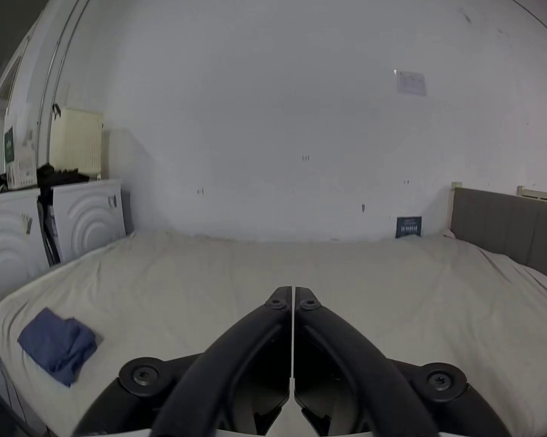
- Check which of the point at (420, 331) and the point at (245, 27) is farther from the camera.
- the point at (245, 27)
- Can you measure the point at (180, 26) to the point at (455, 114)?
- about 81.4 inches
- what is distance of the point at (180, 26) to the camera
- about 41.6 inches
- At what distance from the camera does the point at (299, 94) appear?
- about 42.6 inches
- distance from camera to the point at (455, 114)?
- about 36.7 inches
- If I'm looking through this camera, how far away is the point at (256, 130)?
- about 45.8 inches
